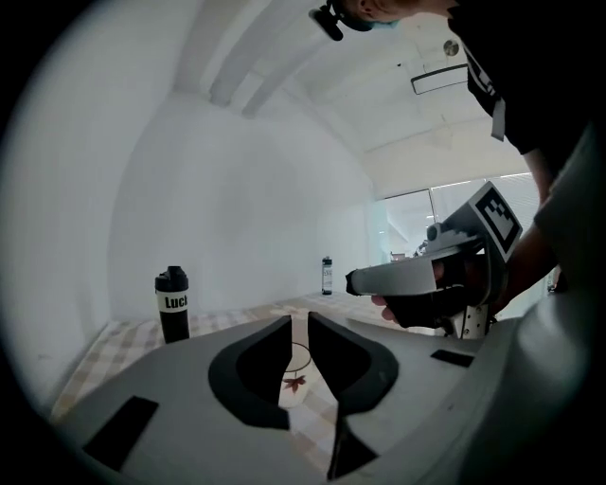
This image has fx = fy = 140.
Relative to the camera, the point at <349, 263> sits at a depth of 139.4 cm.
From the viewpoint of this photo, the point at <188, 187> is 48.8 cm away.
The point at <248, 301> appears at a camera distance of 63.8 cm.
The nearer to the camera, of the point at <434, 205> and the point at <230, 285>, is the point at <230, 285>.
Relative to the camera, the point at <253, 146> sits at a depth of 72.3 cm.
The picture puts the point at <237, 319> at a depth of 48.8 cm.
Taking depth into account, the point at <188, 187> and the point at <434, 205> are 352.2 cm apart.
